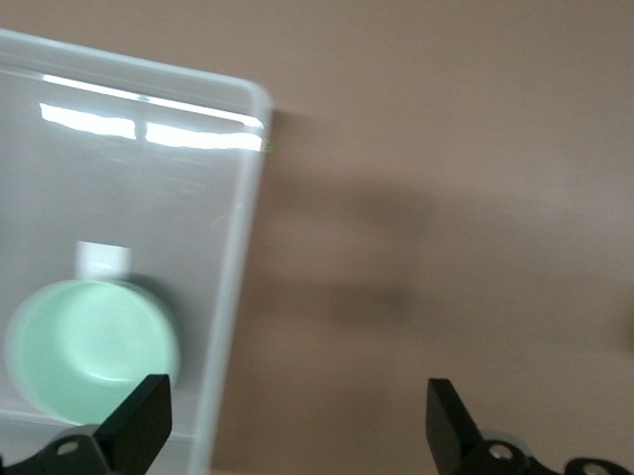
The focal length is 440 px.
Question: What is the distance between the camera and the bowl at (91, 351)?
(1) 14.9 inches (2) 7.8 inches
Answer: 1

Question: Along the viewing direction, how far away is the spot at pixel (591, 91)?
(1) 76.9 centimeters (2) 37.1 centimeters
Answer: 2

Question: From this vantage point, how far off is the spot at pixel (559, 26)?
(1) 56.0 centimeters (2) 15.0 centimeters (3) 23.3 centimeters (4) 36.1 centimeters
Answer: 4

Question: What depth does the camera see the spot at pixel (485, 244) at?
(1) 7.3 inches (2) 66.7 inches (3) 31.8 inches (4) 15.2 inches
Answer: 4

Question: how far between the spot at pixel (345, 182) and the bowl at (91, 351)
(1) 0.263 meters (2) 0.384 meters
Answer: 1

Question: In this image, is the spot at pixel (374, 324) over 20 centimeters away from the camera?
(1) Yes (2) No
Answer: 1

